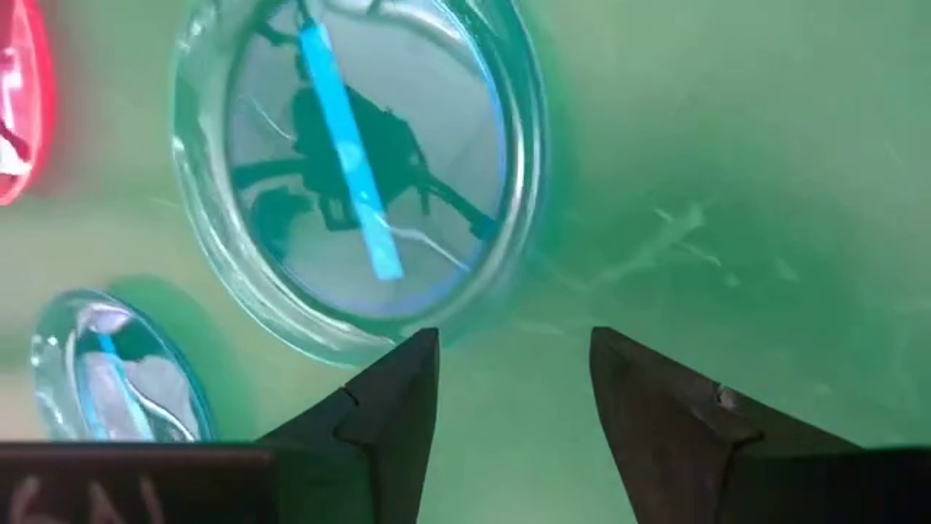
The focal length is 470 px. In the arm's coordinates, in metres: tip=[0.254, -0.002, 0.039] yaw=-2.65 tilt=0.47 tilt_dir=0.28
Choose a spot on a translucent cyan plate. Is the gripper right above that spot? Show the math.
Translucent cyan plate: at (357, 143)
Where the gripper would land: (567, 288)
Gap right in the image ≈ -0.081 m
Gap up in the image ≈ 0.044 m
Image right, in the arm's axes = (cos(yaw), sin(yaw)) = (cos(-2.65), sin(-2.65)) = (-0.882, -0.472)
Image up, in the arm's axes = (-sin(yaw), cos(yaw)) = (0.472, -0.882)
Move = gap right · image right + gap up · image up = -0.081 · (-0.882, -0.472) + 0.044 · (0.472, -0.882) = (0.092, -0.001) m
Target = tip + move = (0.254, -0.002) + (0.092, -0.001) = (0.346, -0.003) m
Length of the move = √(0.092² + (-0.001)²) = 0.092 m
Lined up (within 0.02 m)? 0.092 ≥ 0.02, so no
